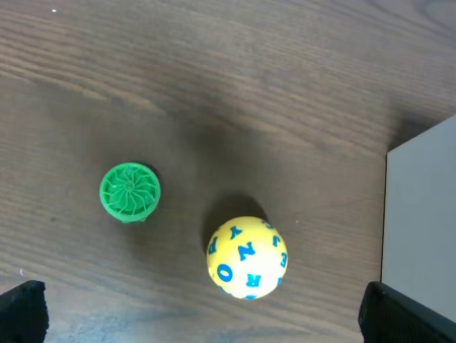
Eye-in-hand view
If a horizontal line sweeps up the photo from its bottom edge, which would it touch first, the green toy or the yellow ball?
(A) the yellow ball (B) the green toy
(A) the yellow ball

If a crop mistakenly cut the green toy out of the photo, which half was kept, right or left?
(A) right (B) left
(A) right

If objects are stored in an array ordered by image column, with index 0 at the left, which gets the last index: the yellow ball or the green toy?
(A) the yellow ball (B) the green toy
(A) the yellow ball

